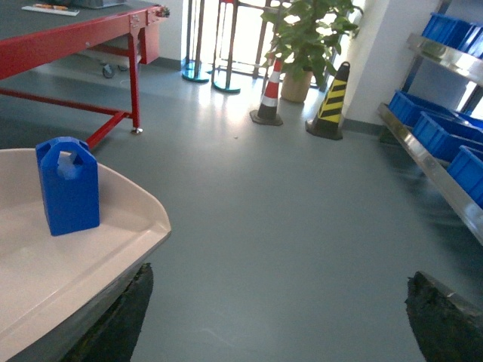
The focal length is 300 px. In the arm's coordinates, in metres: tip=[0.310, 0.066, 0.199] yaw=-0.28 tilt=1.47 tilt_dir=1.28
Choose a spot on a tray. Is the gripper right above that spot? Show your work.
Tray: pixel (53, 275)
Where the gripper would land: below the image
Error right in the image ≈ -0.158 m
Error up in the image ≈ 0.097 m
Image right, in the arm's axes = (cos(yaw), sin(yaw)) = (cos(-0.28), sin(-0.28)) = (0.961, -0.276)
Image up, in the arm's axes = (-sin(yaw), cos(yaw)) = (0.276, 0.961)
Move = error right × image right + error up × image up = -0.158 × (0.961, -0.276) + 0.097 × (0.276, 0.961) = (-0.125, 0.137) m
New position = tip + move = (0.310, 0.066) + (-0.125, 0.137) = (0.185, 0.203) m
Length of the move = √((-0.125)² + 0.137²) = 0.185 m
Lined up (within 0.02 m)? 0.185 ≥ 0.02, so no
